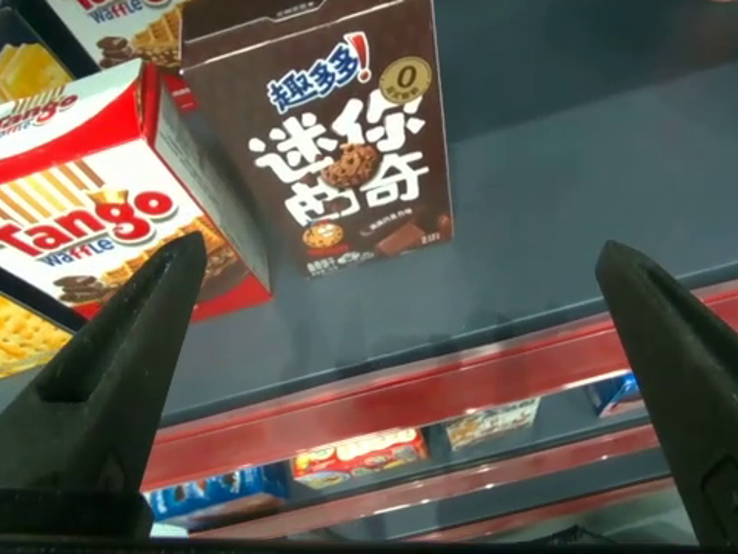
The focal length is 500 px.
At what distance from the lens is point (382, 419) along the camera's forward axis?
0.274m

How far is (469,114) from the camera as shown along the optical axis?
33.4 cm

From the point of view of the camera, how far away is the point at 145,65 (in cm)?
19.9

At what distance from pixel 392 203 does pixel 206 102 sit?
103mm

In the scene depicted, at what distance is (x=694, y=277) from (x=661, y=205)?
1.82 inches

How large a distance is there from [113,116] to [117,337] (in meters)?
0.124

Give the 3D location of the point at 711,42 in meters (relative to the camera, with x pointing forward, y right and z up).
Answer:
(0.326, 0.219, 0.150)

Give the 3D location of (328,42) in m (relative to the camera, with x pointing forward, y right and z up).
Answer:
(0.175, -0.014, 0.081)

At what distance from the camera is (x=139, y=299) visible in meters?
0.099

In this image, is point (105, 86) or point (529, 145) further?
point (529, 145)

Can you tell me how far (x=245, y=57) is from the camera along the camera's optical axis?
0.173 meters

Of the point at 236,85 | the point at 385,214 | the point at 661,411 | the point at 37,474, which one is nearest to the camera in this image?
the point at 37,474

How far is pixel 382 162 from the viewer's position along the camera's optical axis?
0.226 metres

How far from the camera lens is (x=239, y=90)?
0.182 m

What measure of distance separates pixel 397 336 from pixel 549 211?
113 millimetres

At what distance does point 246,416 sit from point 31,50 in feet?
0.916

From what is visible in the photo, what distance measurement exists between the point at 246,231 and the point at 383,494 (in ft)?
1.543

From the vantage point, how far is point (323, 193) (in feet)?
0.771

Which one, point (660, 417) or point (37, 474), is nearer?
point (37, 474)

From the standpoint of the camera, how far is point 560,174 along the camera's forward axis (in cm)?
30.0

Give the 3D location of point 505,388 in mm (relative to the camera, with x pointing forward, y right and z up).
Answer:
(269, 73, -59)

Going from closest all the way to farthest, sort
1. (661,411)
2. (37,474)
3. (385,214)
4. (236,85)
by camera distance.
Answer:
(37,474) → (661,411) → (236,85) → (385,214)

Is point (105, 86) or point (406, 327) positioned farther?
point (406, 327)
